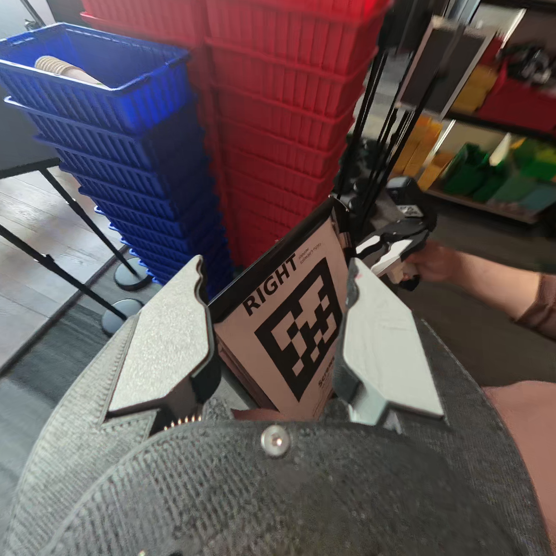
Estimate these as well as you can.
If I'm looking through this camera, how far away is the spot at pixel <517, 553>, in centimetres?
The camera is 4 centimetres from the spot at pixel <517, 553>.

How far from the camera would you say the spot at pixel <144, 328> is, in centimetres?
It's about 8 centimetres away.

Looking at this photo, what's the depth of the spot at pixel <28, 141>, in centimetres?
79 centimetres.

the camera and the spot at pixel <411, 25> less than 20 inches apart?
No.

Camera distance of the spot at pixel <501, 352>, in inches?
53 inches.

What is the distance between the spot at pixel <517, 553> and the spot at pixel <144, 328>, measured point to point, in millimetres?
Close to 101 millimetres.

